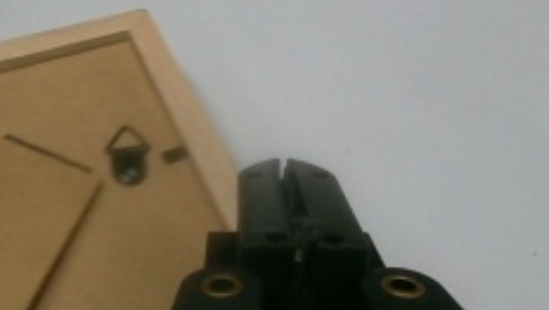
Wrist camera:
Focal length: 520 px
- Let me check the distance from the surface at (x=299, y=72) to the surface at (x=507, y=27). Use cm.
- I get 10.4 cm.
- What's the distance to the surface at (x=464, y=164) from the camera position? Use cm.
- About 19.3 cm from the camera.
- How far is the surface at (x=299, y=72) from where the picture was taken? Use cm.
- I'd say 20.9 cm.
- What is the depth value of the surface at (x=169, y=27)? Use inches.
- Maybe 8.4 in.
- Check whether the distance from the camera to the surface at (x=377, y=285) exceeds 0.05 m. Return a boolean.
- true
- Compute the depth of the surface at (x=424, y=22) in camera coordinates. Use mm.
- Around 238 mm.
